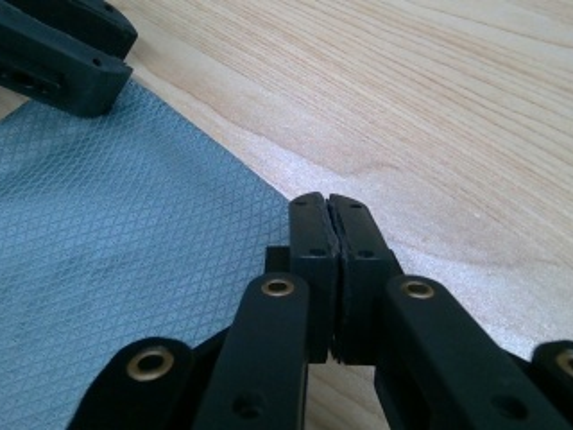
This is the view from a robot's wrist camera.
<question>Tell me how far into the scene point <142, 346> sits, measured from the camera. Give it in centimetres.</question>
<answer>Point <142, 346> sits about 6.1 centimeters away.</answer>
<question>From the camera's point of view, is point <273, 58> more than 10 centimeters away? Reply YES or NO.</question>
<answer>YES</answer>
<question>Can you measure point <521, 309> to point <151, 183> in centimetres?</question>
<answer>Around 11.0 centimeters.</answer>
